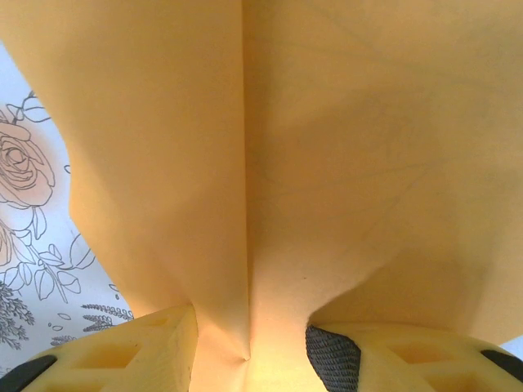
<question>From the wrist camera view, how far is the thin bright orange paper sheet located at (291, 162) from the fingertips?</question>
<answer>About 5 cm straight-line.</answer>
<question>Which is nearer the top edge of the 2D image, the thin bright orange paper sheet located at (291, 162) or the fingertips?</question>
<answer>The thin bright orange paper sheet located at (291, 162) is nearer the top of the 2D image than the fingertips.</answer>
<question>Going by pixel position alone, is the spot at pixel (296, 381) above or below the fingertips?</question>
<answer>The spot at pixel (296, 381) appears below the fingertips in the picture.</answer>
